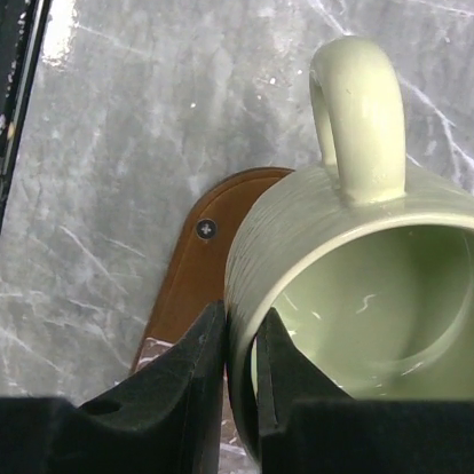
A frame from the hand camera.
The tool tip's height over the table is 0.140 m.
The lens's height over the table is 0.279 m.
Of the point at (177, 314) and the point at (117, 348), the point at (177, 314) is higher.
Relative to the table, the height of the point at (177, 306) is 0.027 m.
